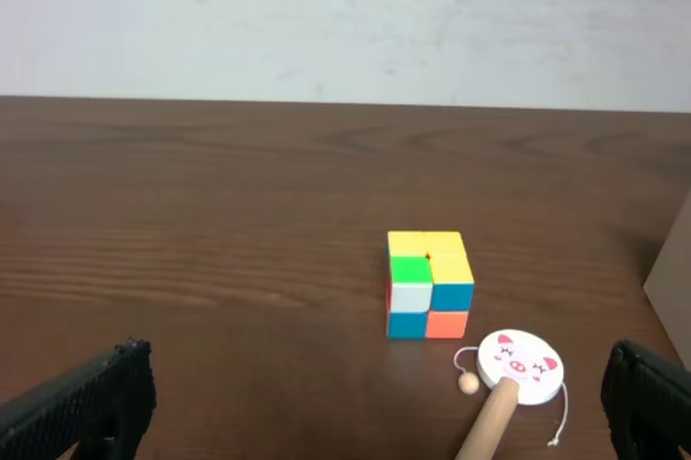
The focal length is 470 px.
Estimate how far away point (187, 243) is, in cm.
38.0
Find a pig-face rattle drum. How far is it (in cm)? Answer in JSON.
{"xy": [518, 360], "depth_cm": 28.1}
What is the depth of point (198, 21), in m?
0.56
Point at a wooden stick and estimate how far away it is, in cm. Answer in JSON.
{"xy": [487, 431], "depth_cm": 24.3}
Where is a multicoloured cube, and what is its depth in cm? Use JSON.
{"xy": [431, 285], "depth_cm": 27.9}
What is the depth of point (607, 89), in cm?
60.5
